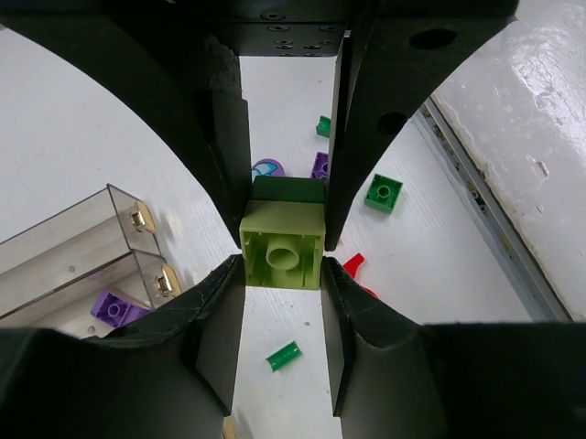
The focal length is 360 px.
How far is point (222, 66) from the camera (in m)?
0.113
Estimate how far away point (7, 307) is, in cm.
43.0
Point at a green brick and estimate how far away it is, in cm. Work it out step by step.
Position in the image: (385, 189)
Edge pixels: (369, 188), (396, 198)
Apparent size = √((396 − 369)² + (198 − 188)²) = 29 px
True size ≈ 3.1 cm
Distance = focal length × true size ÷ apparent size = 360 × 3.1 ÷ 29 = 38.5 cm
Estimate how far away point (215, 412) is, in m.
0.093
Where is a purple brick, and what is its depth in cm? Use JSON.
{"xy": [113, 310], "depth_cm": 39.3}
